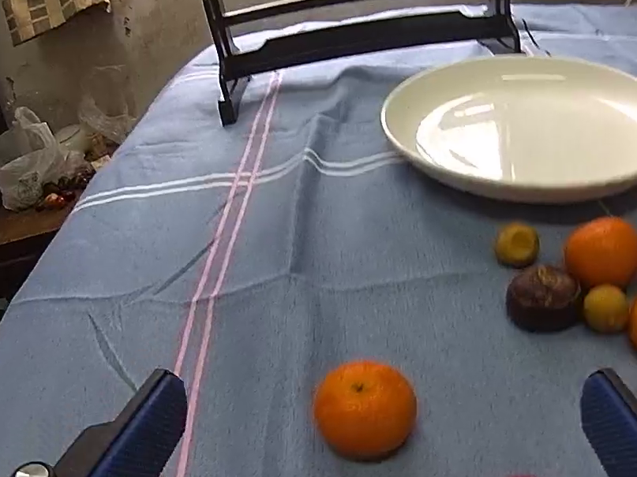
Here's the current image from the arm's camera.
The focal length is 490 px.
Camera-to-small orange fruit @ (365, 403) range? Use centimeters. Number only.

19.2

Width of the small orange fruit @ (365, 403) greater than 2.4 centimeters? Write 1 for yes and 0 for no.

1

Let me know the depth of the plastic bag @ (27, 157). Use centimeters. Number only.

95.1

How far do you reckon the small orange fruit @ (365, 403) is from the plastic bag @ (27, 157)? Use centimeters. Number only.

118.4

